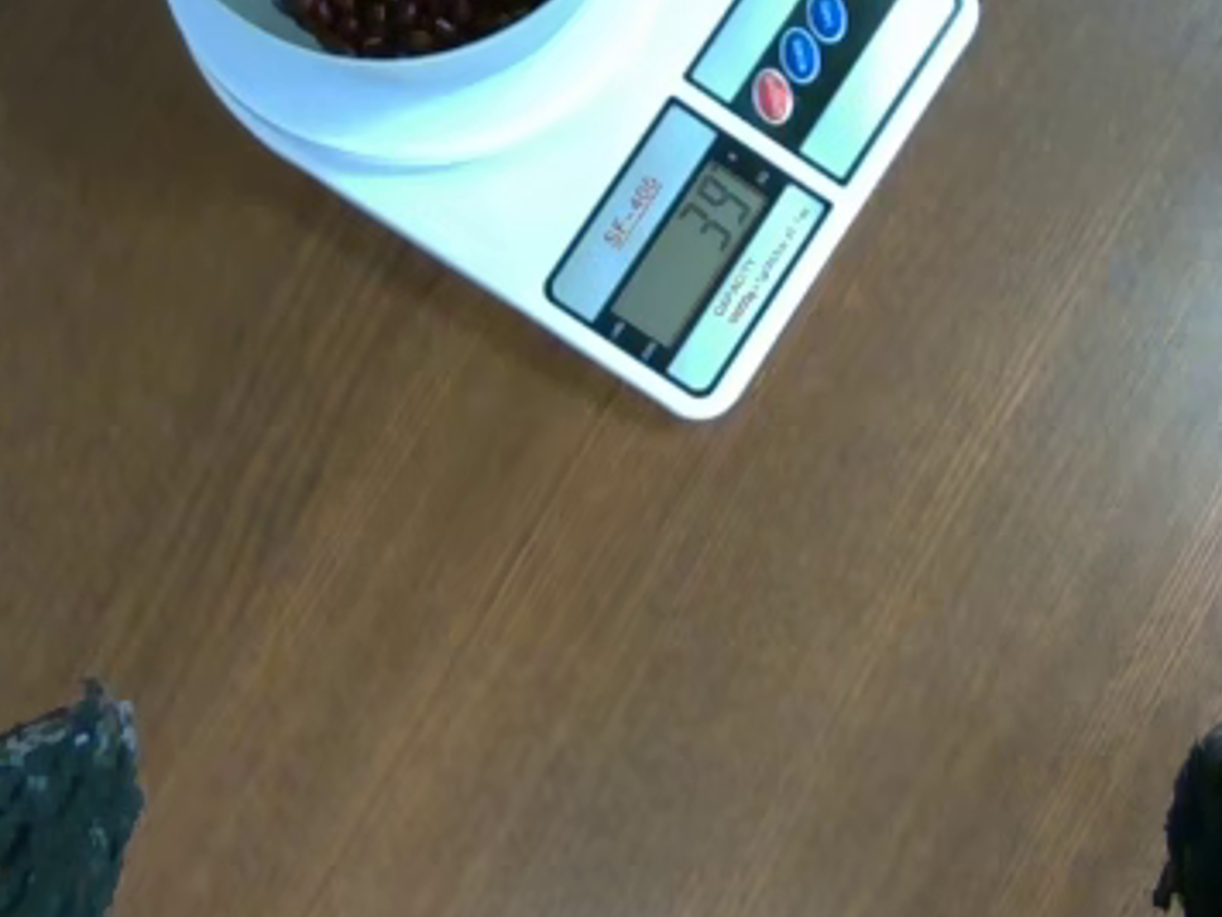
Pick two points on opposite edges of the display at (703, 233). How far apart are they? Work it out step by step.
Actual size: about 5.2 cm
Edge pixels: (639, 330), (740, 179)
Apparent size = sqrt((740 - 639)^2 + (330 - 179)^2) = 182 px
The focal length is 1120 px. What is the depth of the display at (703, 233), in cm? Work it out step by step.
Depth = focal length * actual size / apparent size = 1120 * 5.2 / 182 = 32.0 cm
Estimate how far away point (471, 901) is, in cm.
31.4
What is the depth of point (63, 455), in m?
0.330
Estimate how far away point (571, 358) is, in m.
0.331
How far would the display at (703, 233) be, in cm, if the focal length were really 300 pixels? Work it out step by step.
Depth = focal length * actual size / apparent size = 300 * 5.2 / 182 = 8.6 cm
